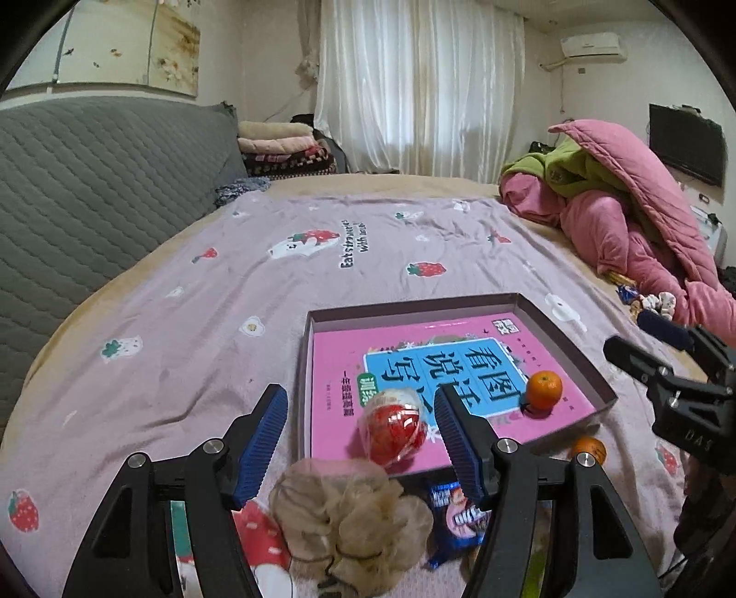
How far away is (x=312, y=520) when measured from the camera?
129 millimetres

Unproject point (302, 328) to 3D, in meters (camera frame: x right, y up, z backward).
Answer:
(-0.078, -0.017, -0.359)

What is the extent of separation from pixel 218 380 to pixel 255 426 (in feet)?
0.763

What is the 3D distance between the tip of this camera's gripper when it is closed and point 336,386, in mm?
158

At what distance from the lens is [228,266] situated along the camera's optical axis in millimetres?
500

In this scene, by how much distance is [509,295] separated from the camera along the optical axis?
37.3 cm

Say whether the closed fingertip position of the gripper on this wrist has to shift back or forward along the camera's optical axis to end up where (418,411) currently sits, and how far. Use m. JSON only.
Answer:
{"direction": "forward", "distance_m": 0.064}

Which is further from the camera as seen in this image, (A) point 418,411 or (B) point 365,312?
(B) point 365,312

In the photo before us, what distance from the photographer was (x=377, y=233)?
63.6 cm

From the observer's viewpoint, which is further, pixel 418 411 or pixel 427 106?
pixel 427 106

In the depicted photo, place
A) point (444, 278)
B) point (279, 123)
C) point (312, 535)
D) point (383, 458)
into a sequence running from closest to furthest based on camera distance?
point (312, 535)
point (383, 458)
point (444, 278)
point (279, 123)

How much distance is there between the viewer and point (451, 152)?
2434mm

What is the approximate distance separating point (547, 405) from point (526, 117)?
11.107 feet

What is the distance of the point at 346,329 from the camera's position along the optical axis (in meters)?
0.361

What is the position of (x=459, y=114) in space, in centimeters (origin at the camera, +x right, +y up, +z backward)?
(95.5, 200.1, -220.0)

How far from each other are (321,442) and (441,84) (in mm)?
3048

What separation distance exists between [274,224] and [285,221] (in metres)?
0.038

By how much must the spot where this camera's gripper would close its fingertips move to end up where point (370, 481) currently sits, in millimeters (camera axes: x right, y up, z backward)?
(4, -58, -9)

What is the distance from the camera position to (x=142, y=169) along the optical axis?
60.5 cm

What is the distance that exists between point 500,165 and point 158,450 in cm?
336.6

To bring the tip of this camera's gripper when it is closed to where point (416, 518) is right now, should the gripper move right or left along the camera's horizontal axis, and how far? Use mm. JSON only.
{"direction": "right", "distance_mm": 32}

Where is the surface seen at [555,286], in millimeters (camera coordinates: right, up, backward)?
(364, 55, -447)

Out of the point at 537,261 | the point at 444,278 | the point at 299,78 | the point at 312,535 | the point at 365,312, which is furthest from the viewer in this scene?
the point at 299,78

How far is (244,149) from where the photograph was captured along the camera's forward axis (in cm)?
149.7

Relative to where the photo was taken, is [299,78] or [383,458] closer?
[383,458]

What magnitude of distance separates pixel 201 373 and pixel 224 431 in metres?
0.084

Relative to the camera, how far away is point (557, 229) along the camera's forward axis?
0.779m
